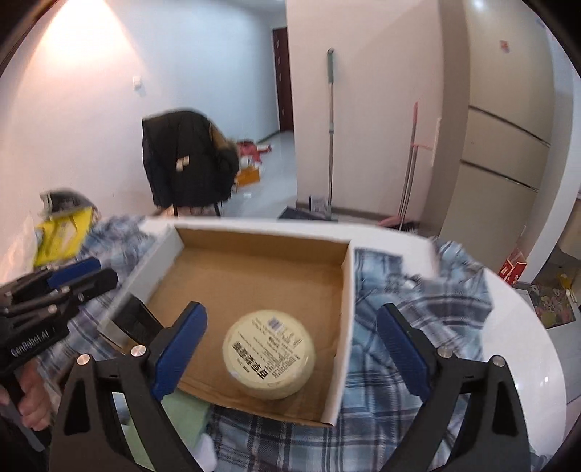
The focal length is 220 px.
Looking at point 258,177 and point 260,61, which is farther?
point 260,61

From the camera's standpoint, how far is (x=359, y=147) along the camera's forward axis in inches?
50.30

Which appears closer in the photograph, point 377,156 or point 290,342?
point 290,342

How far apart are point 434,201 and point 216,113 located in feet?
8.166

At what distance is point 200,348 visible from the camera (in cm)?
19.6

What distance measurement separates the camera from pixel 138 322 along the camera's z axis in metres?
0.167

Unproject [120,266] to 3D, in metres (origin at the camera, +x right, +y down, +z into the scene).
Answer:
(-0.272, 0.039, 0.282)

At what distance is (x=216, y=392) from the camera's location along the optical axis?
16.0 cm

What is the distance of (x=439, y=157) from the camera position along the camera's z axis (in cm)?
101.2

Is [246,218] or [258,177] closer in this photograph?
[246,218]

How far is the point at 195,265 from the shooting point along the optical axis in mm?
278

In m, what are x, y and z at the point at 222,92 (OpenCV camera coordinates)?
(-0.838, -1.883, 2.237)

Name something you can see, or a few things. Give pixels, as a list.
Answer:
- counter (508, 349)

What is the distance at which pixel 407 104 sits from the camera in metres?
0.991

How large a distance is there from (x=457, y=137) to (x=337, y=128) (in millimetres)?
752

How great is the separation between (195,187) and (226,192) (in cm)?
23.5

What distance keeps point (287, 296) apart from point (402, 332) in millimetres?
166

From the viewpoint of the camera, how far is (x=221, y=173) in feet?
4.236
